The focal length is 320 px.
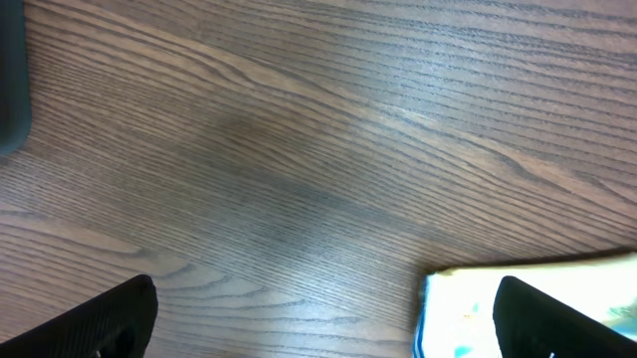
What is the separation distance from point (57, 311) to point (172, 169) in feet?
0.56

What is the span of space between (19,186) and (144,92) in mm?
129

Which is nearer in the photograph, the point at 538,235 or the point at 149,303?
the point at 149,303

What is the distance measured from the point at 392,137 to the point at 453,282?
124 mm

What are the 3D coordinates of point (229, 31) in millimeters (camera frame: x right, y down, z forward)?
(-59, -98, 212)

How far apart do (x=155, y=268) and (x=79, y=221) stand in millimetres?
69

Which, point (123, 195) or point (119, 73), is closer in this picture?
point (119, 73)

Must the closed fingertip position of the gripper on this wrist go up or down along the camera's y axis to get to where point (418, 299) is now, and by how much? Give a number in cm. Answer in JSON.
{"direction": "down", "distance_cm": 6.1}

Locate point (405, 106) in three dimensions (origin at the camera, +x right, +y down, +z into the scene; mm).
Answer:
(58, -49, 219)

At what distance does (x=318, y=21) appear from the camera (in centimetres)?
20.8

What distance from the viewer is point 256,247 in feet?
0.82

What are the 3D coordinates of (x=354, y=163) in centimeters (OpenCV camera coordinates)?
(2.5, -1.1, 23.0)

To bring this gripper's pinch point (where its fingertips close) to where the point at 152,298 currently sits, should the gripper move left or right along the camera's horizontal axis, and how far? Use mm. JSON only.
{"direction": "left", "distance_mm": 48}

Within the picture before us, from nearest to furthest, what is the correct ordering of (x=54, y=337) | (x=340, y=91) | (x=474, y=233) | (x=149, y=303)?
(x=54, y=337), (x=149, y=303), (x=340, y=91), (x=474, y=233)

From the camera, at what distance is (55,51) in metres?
0.22

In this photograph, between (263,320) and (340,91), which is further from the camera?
(263,320)

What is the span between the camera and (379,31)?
0.681ft

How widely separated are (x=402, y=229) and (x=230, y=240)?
131mm

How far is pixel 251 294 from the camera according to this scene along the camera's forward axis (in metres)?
0.26

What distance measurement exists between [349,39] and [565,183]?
0.18m

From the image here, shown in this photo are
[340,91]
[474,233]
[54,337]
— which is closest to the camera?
[54,337]

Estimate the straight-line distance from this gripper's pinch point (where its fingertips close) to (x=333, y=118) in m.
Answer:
0.15

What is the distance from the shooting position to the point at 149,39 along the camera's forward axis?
21.5 centimetres

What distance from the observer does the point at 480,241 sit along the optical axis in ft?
0.79

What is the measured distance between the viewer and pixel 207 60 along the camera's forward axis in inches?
8.54

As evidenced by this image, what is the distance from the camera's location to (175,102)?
8.86 inches

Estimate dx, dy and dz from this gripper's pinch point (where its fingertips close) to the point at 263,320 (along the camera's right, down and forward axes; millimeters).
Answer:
(-45, 83, 170)
